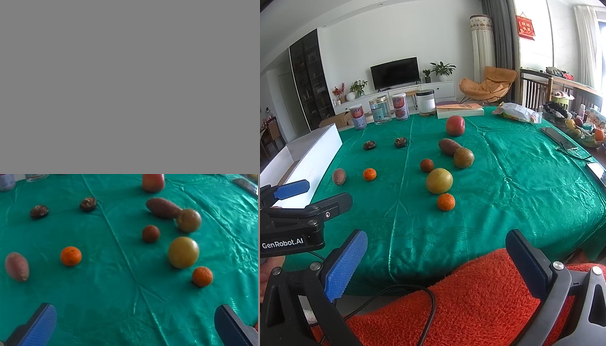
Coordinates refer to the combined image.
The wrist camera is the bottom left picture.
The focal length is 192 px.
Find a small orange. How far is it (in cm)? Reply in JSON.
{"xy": [202, 276], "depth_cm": 27.0}
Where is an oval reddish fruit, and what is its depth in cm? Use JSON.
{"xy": [16, 266], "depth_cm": 25.6}
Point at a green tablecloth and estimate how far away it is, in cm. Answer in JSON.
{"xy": [105, 324], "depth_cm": 23.3}
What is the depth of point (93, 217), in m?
0.41
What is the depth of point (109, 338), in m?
0.22
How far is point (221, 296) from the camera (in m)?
0.27
